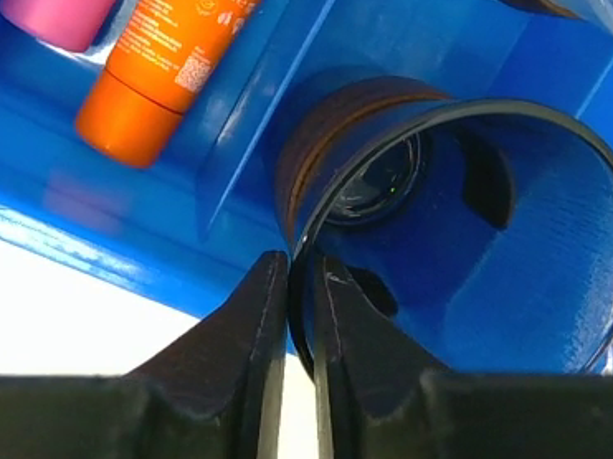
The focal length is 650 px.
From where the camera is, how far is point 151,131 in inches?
7.95

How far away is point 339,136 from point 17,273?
0.485ft

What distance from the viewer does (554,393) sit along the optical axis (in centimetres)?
3.4

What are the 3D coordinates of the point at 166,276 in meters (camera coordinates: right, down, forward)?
(-0.035, 0.012, 0.163)

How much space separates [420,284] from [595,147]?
0.077 m

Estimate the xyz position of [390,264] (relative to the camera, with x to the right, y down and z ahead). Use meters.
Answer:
(0.028, 0.011, 0.215)

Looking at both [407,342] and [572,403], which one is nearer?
[572,403]

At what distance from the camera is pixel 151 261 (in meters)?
0.162

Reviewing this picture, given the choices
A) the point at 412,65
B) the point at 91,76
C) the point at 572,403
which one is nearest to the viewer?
the point at 572,403

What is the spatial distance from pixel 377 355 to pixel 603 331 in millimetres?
95

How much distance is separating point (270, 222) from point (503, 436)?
197 millimetres

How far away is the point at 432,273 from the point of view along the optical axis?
0.203 m

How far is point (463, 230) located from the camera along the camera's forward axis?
0.660 feet

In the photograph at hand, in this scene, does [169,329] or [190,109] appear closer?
[190,109]

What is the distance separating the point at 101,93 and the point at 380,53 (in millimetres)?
101

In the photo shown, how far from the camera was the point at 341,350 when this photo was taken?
0.090 metres

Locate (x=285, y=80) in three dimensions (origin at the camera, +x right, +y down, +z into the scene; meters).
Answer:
(-0.006, -0.041, 0.176)

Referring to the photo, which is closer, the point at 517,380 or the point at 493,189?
the point at 517,380

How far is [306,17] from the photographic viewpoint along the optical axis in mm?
184

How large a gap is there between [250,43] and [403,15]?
5.7 cm

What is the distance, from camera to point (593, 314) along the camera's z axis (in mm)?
161

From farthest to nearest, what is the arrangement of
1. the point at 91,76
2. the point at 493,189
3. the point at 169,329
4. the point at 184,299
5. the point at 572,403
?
the point at 169,329 > the point at 91,76 > the point at 493,189 > the point at 184,299 > the point at 572,403

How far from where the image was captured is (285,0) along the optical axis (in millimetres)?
220
